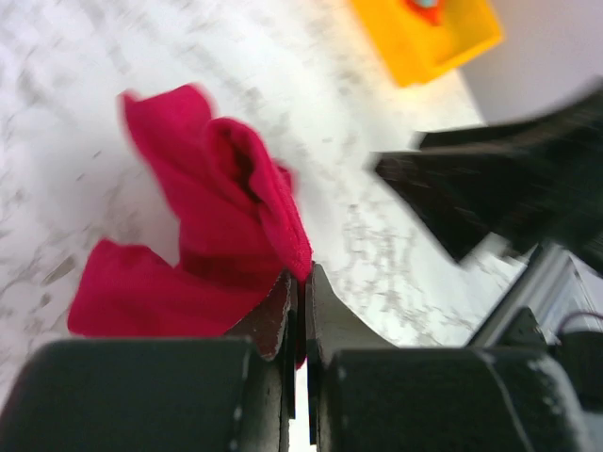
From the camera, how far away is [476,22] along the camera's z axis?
597mm

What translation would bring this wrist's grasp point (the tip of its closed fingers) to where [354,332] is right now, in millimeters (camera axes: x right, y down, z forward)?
(12, 4, -69)

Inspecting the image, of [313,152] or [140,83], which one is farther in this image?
[313,152]

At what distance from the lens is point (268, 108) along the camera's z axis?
15.19 inches

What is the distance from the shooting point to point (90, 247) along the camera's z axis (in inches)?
10.69

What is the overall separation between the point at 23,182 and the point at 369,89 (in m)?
0.389

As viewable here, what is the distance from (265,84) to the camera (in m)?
0.390

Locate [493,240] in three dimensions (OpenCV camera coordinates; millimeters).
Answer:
(95, 7, 187)

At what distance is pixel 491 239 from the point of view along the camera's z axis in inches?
7.33

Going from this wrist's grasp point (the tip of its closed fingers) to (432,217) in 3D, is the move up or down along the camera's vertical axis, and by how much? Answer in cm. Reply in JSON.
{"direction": "up", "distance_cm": 2.4}

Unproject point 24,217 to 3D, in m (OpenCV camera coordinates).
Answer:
(-0.196, -0.007, 0.254)

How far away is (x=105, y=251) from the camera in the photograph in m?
0.263

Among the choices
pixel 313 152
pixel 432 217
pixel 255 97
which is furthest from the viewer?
pixel 313 152

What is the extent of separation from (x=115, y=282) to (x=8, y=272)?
0.078m

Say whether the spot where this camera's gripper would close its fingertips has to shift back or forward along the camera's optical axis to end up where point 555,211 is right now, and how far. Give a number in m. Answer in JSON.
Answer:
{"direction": "forward", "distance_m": 0.022}

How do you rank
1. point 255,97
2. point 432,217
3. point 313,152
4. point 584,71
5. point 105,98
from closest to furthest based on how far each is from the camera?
point 432,217 → point 105,98 → point 255,97 → point 313,152 → point 584,71

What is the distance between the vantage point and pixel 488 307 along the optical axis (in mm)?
520

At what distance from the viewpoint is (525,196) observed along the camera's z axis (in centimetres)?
17.0

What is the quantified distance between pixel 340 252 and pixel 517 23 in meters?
0.498

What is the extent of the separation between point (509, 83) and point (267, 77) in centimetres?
45.7

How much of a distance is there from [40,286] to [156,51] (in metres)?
0.222

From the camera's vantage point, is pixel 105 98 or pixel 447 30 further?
pixel 447 30

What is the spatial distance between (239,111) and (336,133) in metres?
0.121

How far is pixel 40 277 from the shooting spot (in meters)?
0.251

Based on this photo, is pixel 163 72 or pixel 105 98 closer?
pixel 105 98

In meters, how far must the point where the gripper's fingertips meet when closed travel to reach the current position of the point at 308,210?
0.239

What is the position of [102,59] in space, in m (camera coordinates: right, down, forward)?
(-0.171, -0.140, 0.304)
